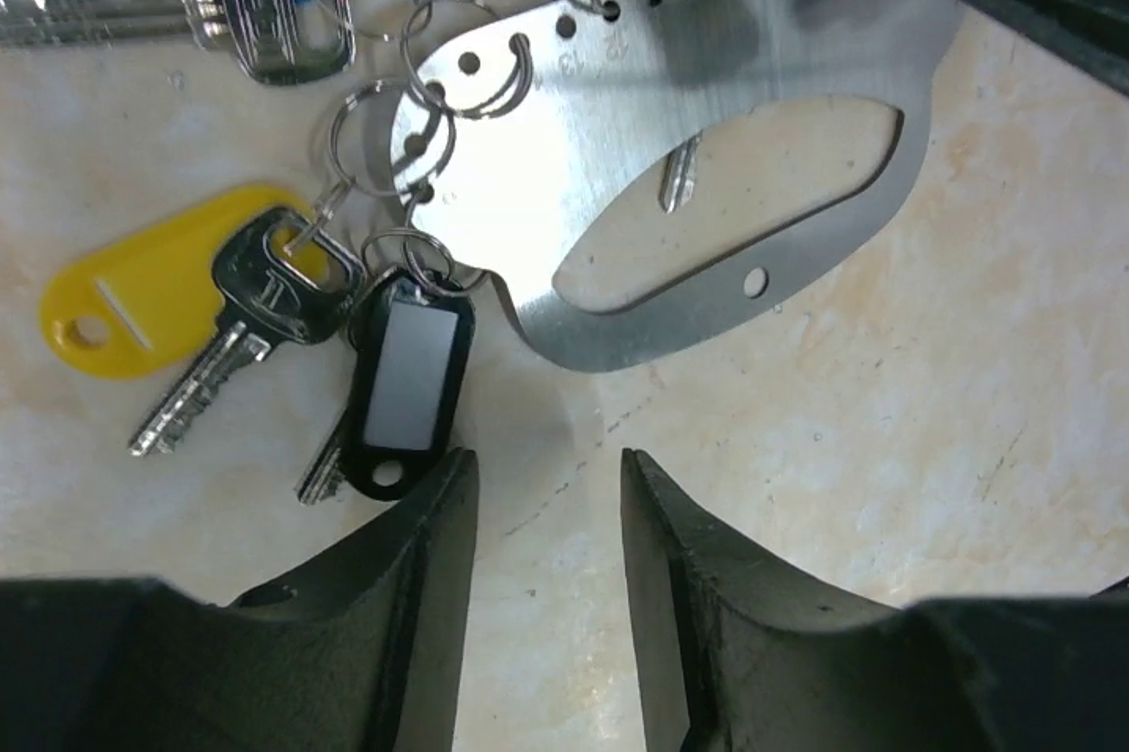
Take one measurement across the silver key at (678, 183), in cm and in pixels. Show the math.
True span ≈ 1.6 cm
Opposite edges: (673, 211), (687, 140)
Apparent span = √((687 - 673)² + (211 - 140)²) = 72 px
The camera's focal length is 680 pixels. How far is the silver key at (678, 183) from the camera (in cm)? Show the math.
Depth = focal length · true span / apparent span = 680 · 1.6 / 72 = 15.1 cm
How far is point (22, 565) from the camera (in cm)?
12.3
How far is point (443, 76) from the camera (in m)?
0.125
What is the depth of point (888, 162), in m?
0.179
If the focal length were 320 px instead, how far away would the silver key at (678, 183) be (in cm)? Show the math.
Depth = focal length · true span / apparent span = 320 · 1.6 / 72 = 7.1 cm
